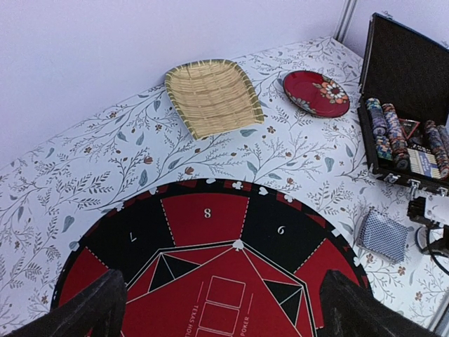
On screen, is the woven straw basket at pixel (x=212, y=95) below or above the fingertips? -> above
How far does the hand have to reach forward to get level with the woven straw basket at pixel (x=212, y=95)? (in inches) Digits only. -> 16.8
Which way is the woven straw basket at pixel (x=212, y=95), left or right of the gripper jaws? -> left
